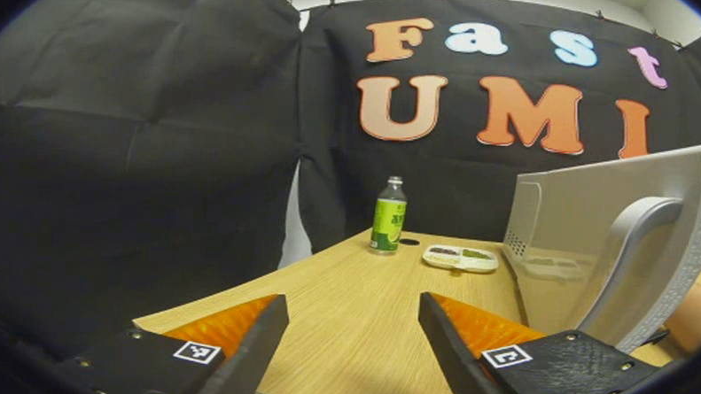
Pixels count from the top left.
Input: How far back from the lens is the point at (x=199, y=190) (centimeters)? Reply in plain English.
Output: The depth of the point at (x=199, y=190) is 76.0 centimetres.
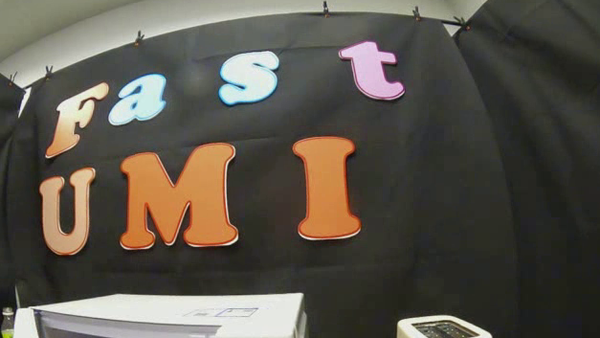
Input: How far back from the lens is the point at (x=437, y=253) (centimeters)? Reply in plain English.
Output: The depth of the point at (x=437, y=253) is 68.1 centimetres.
